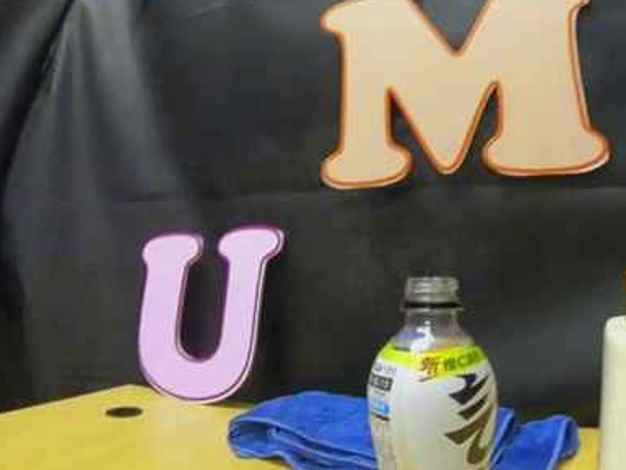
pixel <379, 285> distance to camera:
0.681 m
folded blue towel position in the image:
<345, 435>
